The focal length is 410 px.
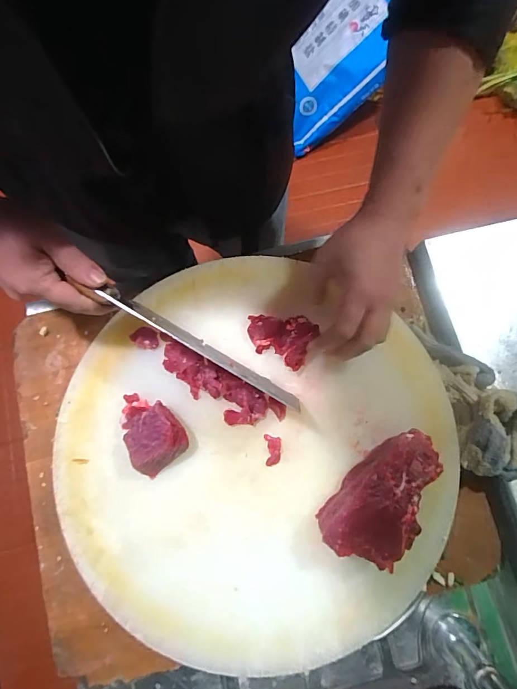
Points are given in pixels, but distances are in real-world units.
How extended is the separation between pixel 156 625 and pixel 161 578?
0.042m

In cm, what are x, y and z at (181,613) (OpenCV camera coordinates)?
(-7.5, 26.0, 39.2)

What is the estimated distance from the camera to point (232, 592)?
15.72 inches

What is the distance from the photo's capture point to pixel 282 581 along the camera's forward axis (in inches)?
15.95

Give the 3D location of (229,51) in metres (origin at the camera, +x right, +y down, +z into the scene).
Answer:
(-0.021, -0.209, 0.290)

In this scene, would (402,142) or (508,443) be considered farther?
(508,443)

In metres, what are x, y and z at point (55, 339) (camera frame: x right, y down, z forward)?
(-0.250, -0.007, 0.500)

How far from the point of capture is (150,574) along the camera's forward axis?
1.300ft

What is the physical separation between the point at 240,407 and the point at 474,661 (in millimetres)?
350

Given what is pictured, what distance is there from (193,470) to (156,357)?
0.420 ft

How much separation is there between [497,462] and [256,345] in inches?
10.91

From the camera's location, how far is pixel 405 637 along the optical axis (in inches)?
18.28

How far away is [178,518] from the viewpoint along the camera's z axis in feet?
1.353

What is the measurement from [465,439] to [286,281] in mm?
256

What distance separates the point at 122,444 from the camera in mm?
423

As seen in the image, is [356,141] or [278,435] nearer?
[278,435]

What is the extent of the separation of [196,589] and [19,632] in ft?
3.706

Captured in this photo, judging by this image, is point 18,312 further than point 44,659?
Yes

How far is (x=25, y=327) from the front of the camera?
1.629 feet

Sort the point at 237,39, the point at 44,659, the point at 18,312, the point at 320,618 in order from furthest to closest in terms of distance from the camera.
the point at 18,312
the point at 44,659
the point at 320,618
the point at 237,39

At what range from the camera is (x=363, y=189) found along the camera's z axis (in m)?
1.513

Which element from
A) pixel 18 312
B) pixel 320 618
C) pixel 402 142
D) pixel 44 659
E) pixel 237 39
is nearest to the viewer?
pixel 237 39

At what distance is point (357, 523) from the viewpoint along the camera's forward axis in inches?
14.39
